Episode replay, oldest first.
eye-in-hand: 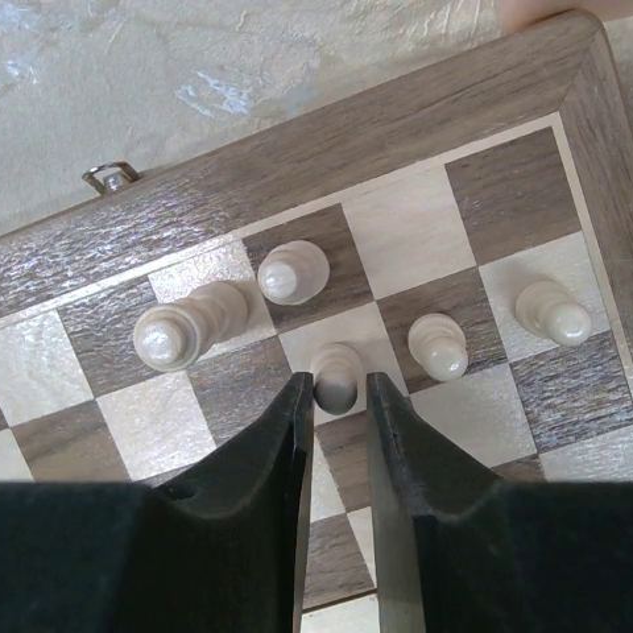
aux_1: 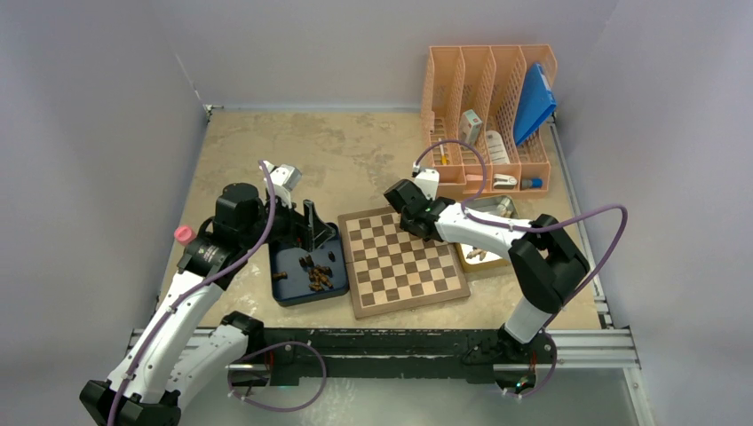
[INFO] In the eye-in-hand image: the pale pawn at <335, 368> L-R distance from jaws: left: 0.001m
